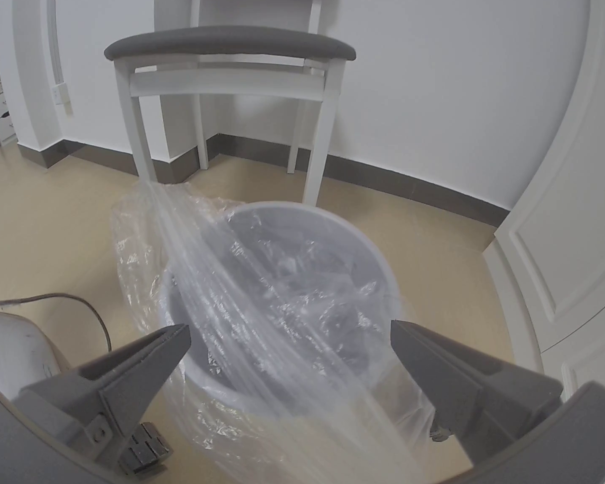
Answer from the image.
Q: 100 centimetres: is the spot at 390,237 farther than that from the camera? Reply YES or NO.
A: NO
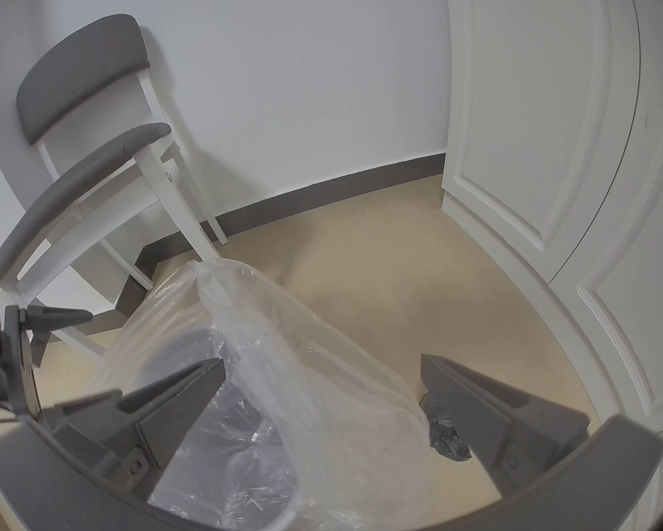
Q: 90 centimetres: is the spot at 182,157 farther than that from the camera? Reply YES or NO.
A: NO
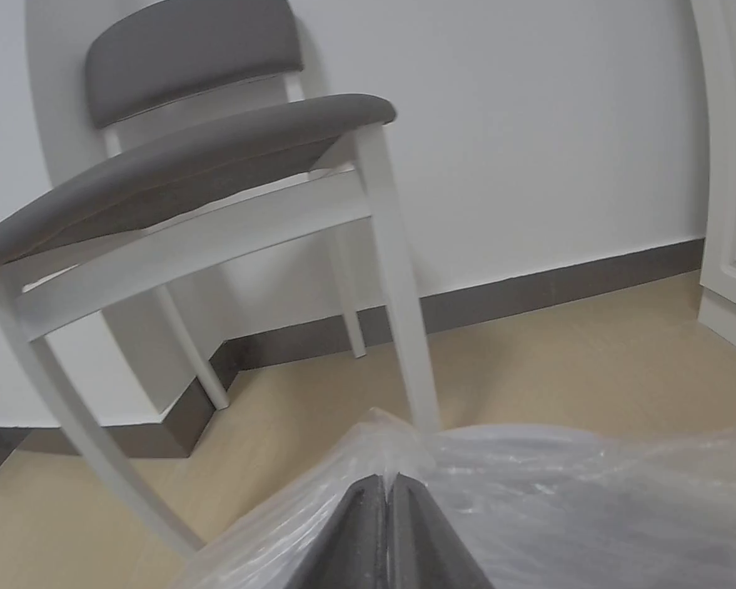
Q: 40 centimetres: is the spot at 191,304 farther than that from the camera? Reply YES or NO.
A: YES
